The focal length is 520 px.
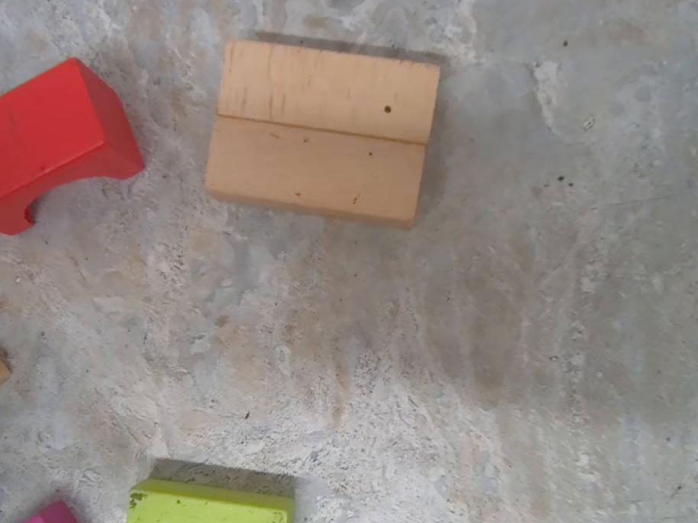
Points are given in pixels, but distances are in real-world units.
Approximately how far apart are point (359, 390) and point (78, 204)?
130 millimetres

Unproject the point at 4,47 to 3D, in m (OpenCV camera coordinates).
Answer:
(-0.136, -0.077, 0.216)

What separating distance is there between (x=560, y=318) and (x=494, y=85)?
0.082 m

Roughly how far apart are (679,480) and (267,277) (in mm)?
166

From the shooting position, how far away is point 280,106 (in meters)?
0.190

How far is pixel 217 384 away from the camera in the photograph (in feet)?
0.638

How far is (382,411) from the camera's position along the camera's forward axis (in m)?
0.189

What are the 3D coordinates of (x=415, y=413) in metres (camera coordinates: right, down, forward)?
(0.025, 0.054, 0.188)

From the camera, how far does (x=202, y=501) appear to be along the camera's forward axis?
175mm

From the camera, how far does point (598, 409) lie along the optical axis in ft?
0.606

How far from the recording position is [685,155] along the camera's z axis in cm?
19.4

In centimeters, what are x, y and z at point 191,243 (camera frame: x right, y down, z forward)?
(-6.2, -0.5, 20.1)

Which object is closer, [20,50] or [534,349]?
[534,349]

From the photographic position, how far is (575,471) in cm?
18.2

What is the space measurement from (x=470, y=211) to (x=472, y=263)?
1.7 centimetres

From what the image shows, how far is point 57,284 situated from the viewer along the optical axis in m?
0.203

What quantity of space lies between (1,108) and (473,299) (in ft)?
0.572

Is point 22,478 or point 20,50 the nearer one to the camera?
point 22,478

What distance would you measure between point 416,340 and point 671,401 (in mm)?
93

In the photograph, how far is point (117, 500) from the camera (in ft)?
0.629
